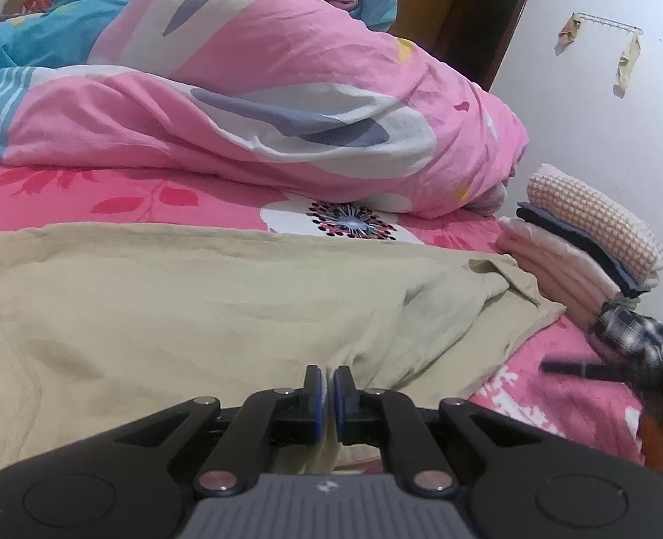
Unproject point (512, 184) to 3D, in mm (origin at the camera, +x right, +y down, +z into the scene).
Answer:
(1030, -497, 1864)

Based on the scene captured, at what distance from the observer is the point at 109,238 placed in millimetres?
232

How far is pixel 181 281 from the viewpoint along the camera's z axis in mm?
237

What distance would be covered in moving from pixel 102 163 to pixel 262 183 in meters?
0.217

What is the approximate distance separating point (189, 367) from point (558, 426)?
0.997ft

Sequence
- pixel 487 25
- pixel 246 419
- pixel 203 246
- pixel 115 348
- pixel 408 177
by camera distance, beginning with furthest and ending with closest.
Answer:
pixel 487 25
pixel 408 177
pixel 203 246
pixel 115 348
pixel 246 419

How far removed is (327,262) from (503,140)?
746mm

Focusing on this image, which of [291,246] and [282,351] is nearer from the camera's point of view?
[282,351]

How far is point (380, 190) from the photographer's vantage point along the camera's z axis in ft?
1.710

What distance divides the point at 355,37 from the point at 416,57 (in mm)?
146

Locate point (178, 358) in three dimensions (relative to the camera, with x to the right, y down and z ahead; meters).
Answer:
(-0.080, 0.046, 0.175)

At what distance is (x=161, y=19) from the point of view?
366 mm

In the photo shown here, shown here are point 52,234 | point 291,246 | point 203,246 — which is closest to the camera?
point 52,234

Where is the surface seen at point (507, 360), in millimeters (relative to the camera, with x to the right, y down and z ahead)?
(174, 88, 323)

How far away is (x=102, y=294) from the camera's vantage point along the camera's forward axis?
0.188 m

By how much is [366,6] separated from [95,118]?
0.496 meters

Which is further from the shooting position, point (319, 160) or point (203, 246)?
point (319, 160)

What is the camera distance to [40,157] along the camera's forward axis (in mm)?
323

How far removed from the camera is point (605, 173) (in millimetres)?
1378

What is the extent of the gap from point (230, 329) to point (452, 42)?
2.845 m

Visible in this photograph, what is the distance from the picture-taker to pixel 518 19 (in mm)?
1691

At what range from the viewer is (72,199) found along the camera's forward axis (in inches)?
12.08
